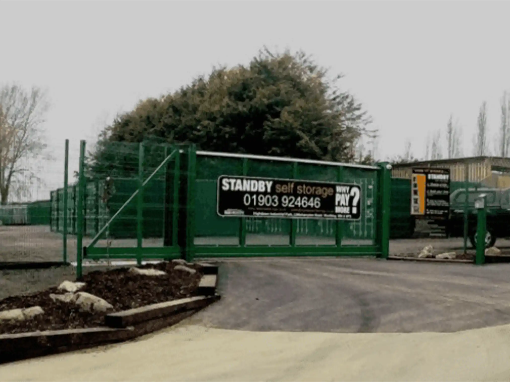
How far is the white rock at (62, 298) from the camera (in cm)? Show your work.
Opposite edges: (49, 297), (76, 297)
Actual span ~ 30.2 cm
Span in pixels = 76 - 49 = 27 px
Focal length ~ 630 px
Distance = focal length * actual span / span in pixels = 630 * 30.2 / 27 = 704.7 cm
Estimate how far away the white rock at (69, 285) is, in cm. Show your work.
Opposite edges: (57, 287), (85, 284)
Actual span ~ 35.9 cm
Span in pixels = sqrt((85 - 57)**2 + (287 - 284)**2) = 28 px
Distance = focal length * actual span / span in pixels = 630 * 35.9 / 28 = 807.8 cm
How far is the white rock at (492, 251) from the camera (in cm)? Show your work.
Opposite edges: (484, 251), (501, 251)
Actual span ~ 38.5 cm
Span in pixels = 501 - 484 = 17 px
Distance = focal length * actual span / span in pixels = 630 * 38.5 / 17 = 1426.8 cm
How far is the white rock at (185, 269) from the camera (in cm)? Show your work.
Opposite edges: (174, 267), (196, 272)
Actual span ~ 34.7 cm
Span in pixels = sqrt((196 - 174)**2 + (272 - 267)**2) = 23 px
Distance = focal length * actual span / span in pixels = 630 * 34.7 / 23 = 950.5 cm
